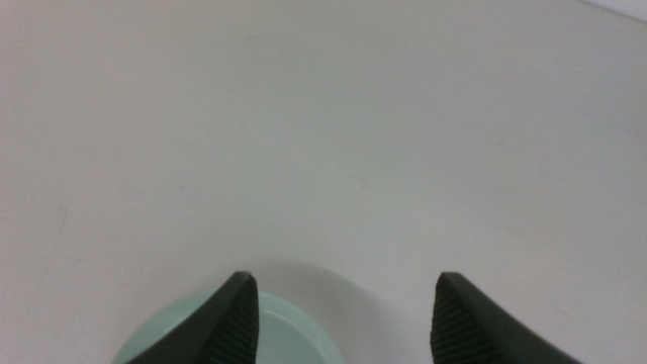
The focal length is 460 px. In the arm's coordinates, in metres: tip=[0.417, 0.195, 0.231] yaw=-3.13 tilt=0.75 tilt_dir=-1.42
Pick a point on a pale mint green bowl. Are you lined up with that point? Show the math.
Pale mint green bowl: pixel (295, 342)
Spot straight below the gripper: (373, 347)
Error right in the image: about -0.051 m
Error up in the image: about 0.004 m
Image right, in the arm's axes = (cos(yaw), sin(yaw)) = (cos(-3.13), sin(-3.13)) = (-1.000, -0.012)
Image up, in the arm's axes = (-sin(yaw), cos(yaw)) = (0.012, -1.000)
Move = error right * image right + error up * image up = -0.051 * (-1.000, -0.012) + 0.004 * (0.012, -1.000) = (0.051, -0.003) m
New position = tip + move = (0.417, 0.195) + (0.051, -0.003) = (0.468, 0.192) m
Length of the move = sqrt(0.051^2 + (-0.003)^2) = 0.051 m
Lined up (within 0.02 m)? 0.051 >= 0.02, so no
